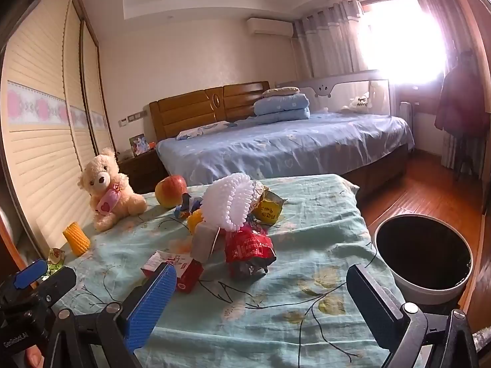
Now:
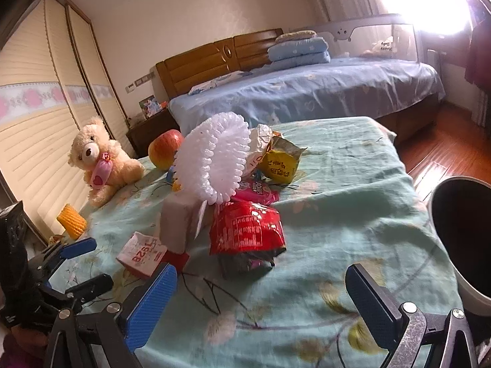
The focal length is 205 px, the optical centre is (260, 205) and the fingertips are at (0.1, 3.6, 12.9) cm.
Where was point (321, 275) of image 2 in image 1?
[298, 275]
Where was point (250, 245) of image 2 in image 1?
[256, 254]
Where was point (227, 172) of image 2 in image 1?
[239, 212]
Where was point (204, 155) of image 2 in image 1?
[228, 199]
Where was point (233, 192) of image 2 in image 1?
[241, 225]
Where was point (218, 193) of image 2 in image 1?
[233, 224]
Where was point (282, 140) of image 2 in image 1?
[270, 193]
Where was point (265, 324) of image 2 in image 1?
[264, 305]
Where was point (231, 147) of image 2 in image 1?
[241, 196]
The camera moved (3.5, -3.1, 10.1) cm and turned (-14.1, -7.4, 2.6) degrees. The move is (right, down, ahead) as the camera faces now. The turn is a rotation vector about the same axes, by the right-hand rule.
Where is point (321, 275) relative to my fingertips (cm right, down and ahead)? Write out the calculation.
Same point in image 1: (298, 275)
Lens distortion: small
Without the rotation = (298, 275) rotated by (14.1, 7.4, -2.6) degrees = (326, 221)
Parallax in y = 221 − 275 = -54 px
Pixels from centre = 221 − 205 = 16 px
Depth = (focal length × move down − pixels from centre × move ahead) / parallax = (205 × (-3.1) − 16 × 10.1) / (-54) = (-635.5 − 161.6) / (-54) = -797.1 / (-54) = 14.8 cm
Right of the camera ≈ 4.8 cm
Down from the camera ≈ 5.4 cm
From the fingertips = (right, down, depth) − fingertips = (4.8, 5.4, 14.8) − (0.1, 3.6, 12.9) = (4.7, 1.8, 1.9) cm
Between the fingers? no
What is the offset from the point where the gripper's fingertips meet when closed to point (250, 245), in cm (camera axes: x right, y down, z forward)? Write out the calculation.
Same point in image 1: (256, 254)
Lens distortion: small
Without the rotation = (256, 254) rotated by (14.1, 7.4, -2.6) degrees = (283, 202)
Parallax in y = 202 − 245 = -43 px
Pixels from centre = 202 − 205 = -3 px
Depth = (focal length × move down − pixels from centre × move ahead) / parallax = (205 × (-3.1) − (-3) × 10.1) / (-43) = (-635.5 − (-30.3)) / (-43) = -605.2 / (-43) = 14.1 cm
Right of the camera = (x − centre x) × depth / focal length = (250 − 260) × 14.1 / 205 = -0.7 cm
Down from the camera = (y − centre y) × depth / focal length = (245 − 205) × 14.1 / 205 = 2.8 cm
From the fingertips = (right, down, depth) − fingertips = (-0.7, 2.8, 14.1) − (0.1, 3.6, 12.9) = (-0.8, -0.8, 1.2) cm
Between the fingers? maybe
